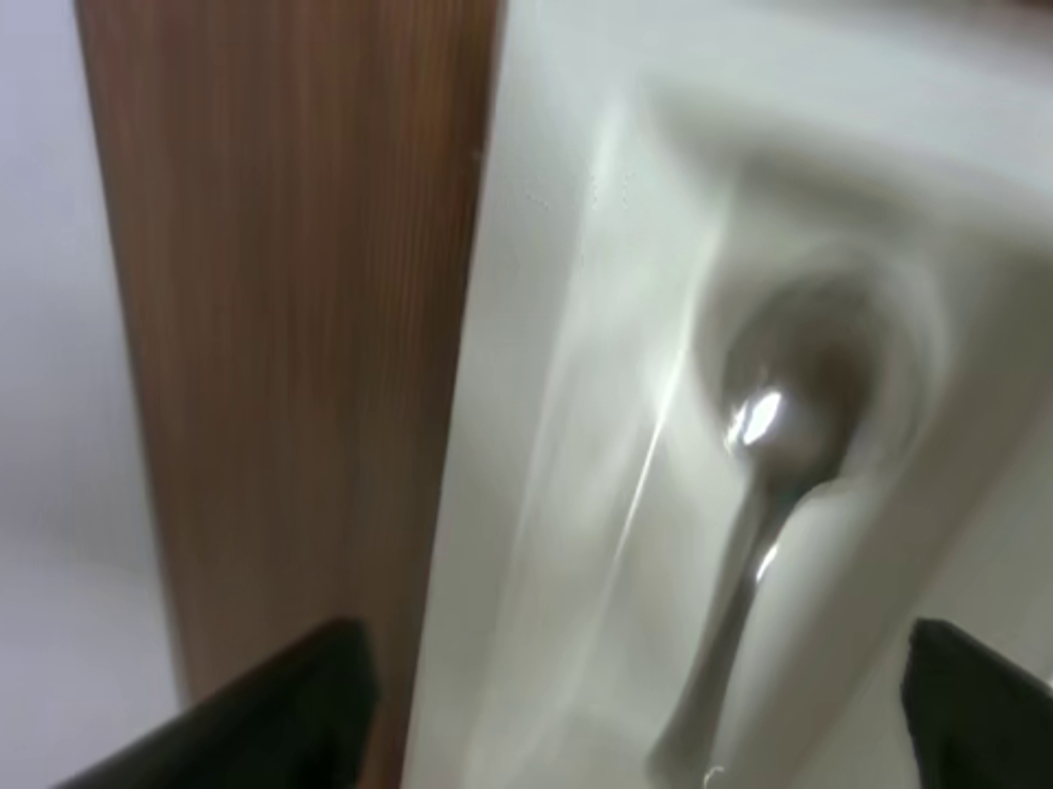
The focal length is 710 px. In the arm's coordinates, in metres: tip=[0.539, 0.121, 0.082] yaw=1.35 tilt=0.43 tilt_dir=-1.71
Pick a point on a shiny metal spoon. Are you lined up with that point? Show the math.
Shiny metal spoon: at (804, 369)
Spot straight below the gripper: (784, 397)
Offset right in the picture ≈ 0.003 m
Offset up in the picture ≈ 0.008 m
Picture right, in the arm's axes = (cos(yaw), sin(yaw)) = (cos(1.35), sin(1.35)) = (0.219, 0.976)
Picture up, in the arm's axes = (-sin(yaw), cos(yaw)) = (-0.976, 0.219)
Move = offset right * picture right + offset up * picture up = 0.003 * (0.219, 0.976) + 0.008 * (-0.976, 0.219) = (-0.007, 0.005) m
Goal = tip + move = (0.539, 0.121) + (-0.007, 0.005) = (0.532, 0.126) m
Distance to move = sqrt((-0.007)^2 + 0.005^2) = 0.009 m
Lined up (within 0.02 m)? 0.009 < 0.02, so yes
